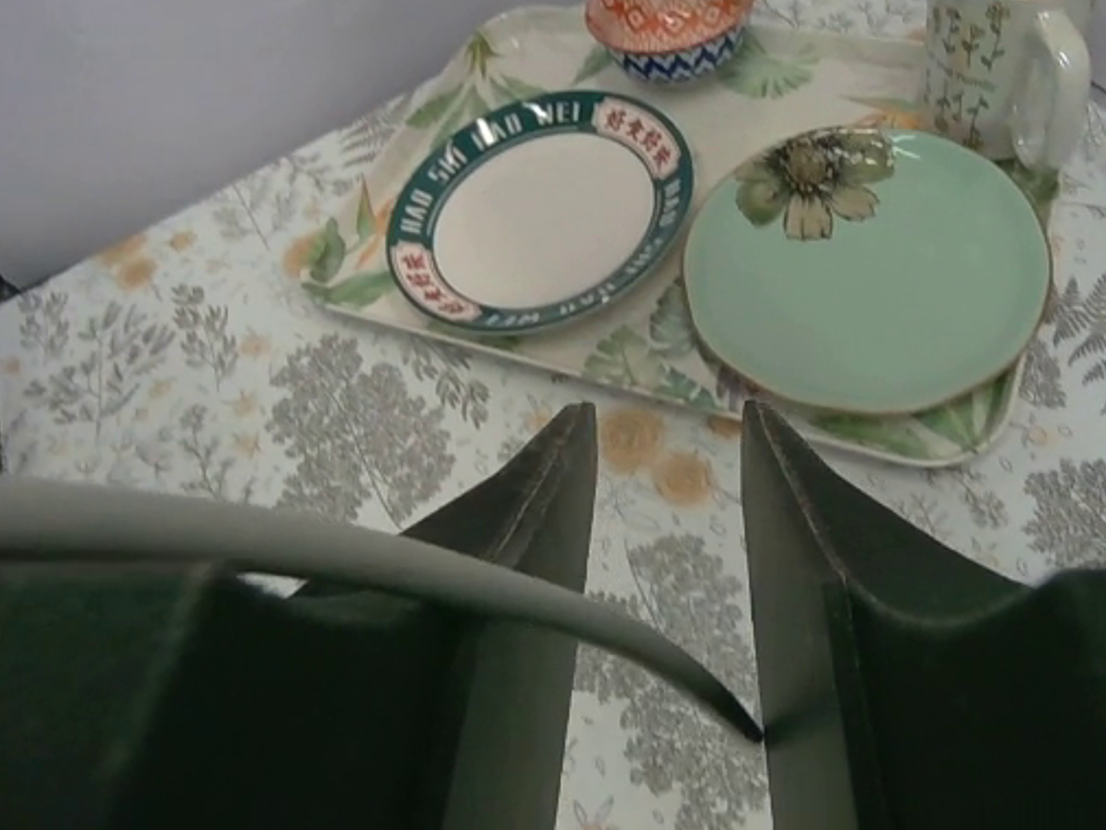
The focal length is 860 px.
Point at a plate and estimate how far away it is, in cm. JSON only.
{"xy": [550, 204], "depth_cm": 55.9}
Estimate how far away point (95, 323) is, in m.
0.595
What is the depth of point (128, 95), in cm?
61.1
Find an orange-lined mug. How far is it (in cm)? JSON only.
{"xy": [1008, 75], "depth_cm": 46.6}
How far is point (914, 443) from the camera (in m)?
0.429
